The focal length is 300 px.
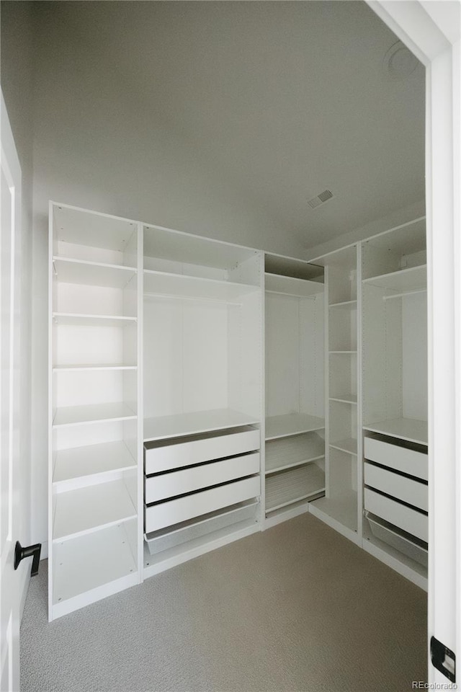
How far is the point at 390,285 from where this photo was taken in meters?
2.43

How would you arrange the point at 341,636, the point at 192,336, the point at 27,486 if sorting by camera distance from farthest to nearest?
the point at 192,336
the point at 27,486
the point at 341,636

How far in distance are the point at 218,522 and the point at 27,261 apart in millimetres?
2353

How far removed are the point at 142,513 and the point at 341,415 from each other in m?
1.88

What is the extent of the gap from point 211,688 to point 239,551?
890mm

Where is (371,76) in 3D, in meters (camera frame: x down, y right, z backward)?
(-1.44, 0.75, -1.60)

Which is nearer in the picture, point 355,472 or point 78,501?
point 78,501

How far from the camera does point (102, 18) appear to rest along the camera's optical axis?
4.87 ft

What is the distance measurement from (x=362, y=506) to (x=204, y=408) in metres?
1.47

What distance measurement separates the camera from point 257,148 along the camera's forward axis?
221 cm

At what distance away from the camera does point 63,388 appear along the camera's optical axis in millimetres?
2178

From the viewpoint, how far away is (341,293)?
2.89 metres

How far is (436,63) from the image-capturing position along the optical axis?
59cm

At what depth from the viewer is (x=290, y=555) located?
2.17m

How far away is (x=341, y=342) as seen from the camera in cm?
286

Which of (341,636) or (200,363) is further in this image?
(200,363)

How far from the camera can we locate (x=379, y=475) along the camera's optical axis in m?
2.15

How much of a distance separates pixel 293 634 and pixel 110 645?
0.93 m

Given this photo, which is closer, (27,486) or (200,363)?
(27,486)

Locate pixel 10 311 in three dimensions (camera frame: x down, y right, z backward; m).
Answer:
(-0.08, -0.54, -0.74)

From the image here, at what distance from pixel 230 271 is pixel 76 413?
1.72m

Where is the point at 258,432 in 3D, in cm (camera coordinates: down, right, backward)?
(70, 23, -243)

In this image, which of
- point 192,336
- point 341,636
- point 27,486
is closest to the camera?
point 341,636
